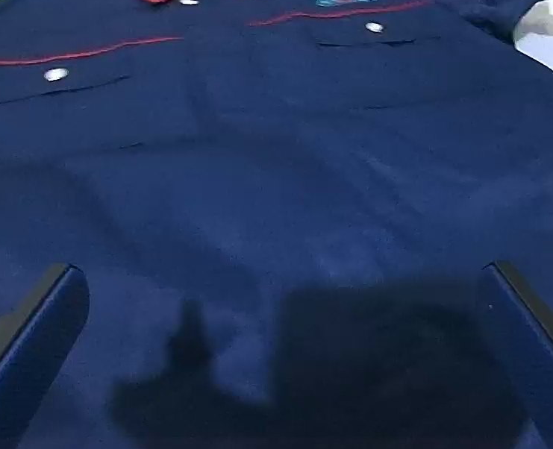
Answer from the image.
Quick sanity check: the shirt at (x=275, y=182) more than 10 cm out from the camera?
yes
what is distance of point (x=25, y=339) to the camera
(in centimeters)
7.9
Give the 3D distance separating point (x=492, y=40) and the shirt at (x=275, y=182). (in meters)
0.266
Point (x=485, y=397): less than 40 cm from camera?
yes
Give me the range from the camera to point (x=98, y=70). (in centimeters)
31.2
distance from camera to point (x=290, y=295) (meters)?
0.203
